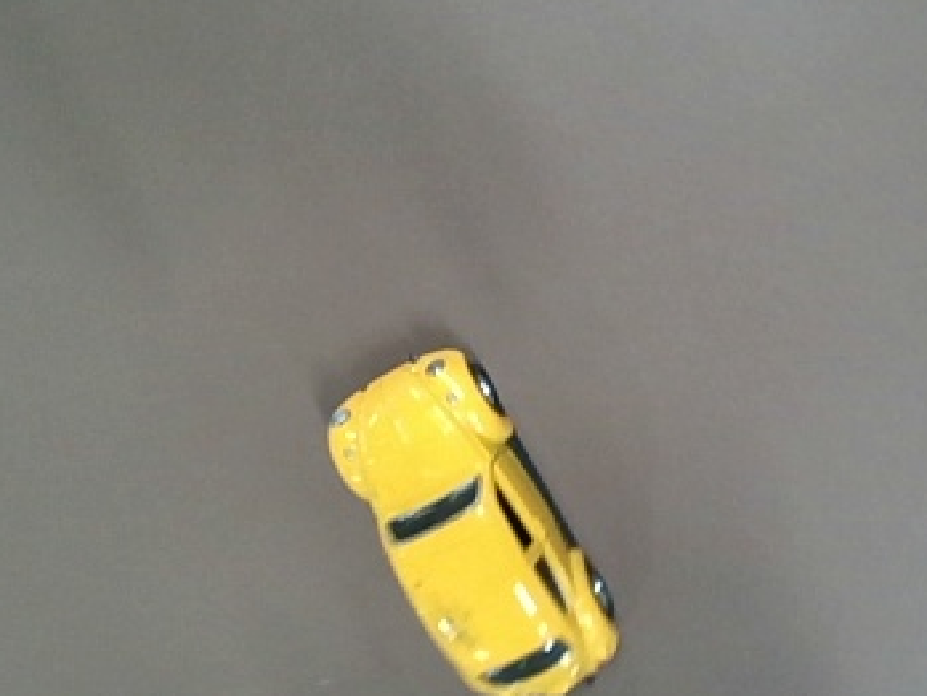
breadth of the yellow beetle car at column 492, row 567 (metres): 0.047
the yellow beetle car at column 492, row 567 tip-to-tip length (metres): 0.103
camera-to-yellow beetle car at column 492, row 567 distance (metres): 0.271
